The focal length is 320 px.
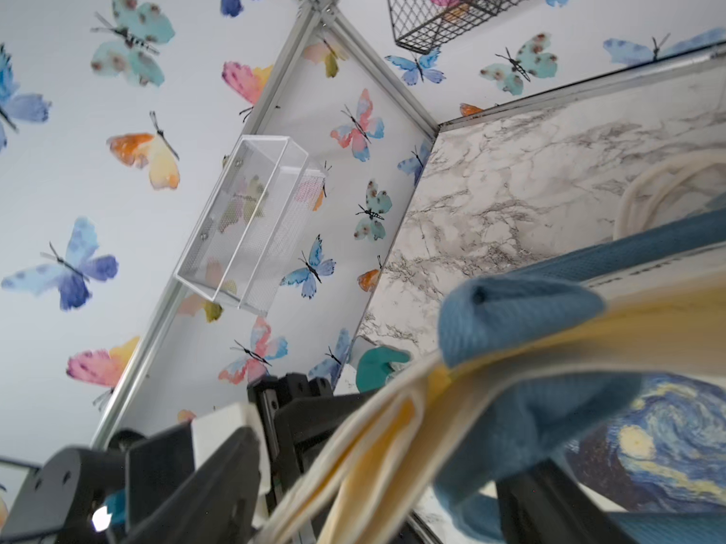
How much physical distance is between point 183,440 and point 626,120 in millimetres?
652

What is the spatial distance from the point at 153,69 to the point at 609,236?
2.485 ft

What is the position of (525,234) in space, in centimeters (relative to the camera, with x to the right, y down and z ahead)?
(27.4, -5.8, 53.5)

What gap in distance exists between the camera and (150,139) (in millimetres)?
558

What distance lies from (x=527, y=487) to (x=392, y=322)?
0.624m

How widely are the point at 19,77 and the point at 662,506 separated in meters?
0.937

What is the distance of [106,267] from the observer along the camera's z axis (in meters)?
0.550

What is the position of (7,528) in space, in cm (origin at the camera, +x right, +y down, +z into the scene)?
(-17.4, 11.7, 16.2)

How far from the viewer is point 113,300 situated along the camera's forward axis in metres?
0.561

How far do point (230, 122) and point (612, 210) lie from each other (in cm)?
66.2

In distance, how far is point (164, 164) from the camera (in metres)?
0.575

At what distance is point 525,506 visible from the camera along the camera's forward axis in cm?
7.6

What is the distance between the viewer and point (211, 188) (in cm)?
62.2

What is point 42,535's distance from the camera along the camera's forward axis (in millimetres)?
145

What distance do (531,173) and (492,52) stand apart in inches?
9.13

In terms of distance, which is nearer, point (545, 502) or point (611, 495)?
point (545, 502)

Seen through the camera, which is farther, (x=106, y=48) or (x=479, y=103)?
(x=479, y=103)

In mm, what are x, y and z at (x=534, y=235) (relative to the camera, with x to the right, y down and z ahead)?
(282, -56, 524)

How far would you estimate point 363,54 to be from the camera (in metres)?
0.710

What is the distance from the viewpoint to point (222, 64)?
598mm

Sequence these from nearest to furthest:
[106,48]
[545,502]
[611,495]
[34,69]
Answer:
[545,502], [611,495], [34,69], [106,48]

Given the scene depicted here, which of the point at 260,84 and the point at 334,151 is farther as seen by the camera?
the point at 334,151

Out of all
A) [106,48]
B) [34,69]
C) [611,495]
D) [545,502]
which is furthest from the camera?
[106,48]
